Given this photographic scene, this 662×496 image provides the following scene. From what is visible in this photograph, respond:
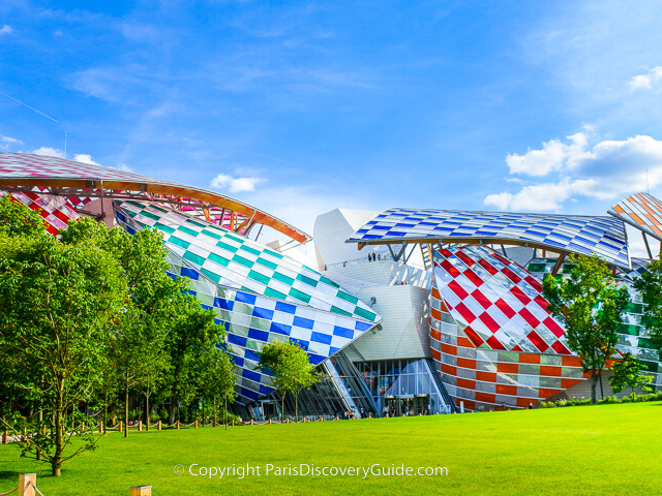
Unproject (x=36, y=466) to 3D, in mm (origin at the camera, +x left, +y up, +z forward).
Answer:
(7835, -5824, 15956)

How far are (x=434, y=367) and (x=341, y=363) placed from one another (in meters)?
7.51

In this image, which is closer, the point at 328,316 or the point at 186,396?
the point at 186,396

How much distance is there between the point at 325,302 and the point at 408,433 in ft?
87.9

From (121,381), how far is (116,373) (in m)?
2.15

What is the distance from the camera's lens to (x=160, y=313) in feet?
94.8

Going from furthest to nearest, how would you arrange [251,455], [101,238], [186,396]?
1. [186,396]
2. [101,238]
3. [251,455]

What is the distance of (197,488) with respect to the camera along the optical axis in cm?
1145

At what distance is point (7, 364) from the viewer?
1839 cm

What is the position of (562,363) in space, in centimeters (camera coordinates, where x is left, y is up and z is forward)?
(-1607, -803, 4292)

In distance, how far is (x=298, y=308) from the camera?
46069mm

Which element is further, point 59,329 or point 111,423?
point 111,423

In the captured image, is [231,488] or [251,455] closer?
[231,488]

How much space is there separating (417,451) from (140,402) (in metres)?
25.6

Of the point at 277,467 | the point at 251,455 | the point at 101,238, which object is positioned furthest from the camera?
the point at 101,238

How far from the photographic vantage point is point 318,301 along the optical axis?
157ft

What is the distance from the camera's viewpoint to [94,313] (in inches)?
617

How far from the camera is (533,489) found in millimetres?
9734

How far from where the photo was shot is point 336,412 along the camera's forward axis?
47164 mm

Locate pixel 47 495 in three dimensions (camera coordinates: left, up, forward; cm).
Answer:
(541, -472, 1142)

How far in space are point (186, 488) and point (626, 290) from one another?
39.0 metres

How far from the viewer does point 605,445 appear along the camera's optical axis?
1435cm

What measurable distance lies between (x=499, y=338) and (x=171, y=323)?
24.1 m
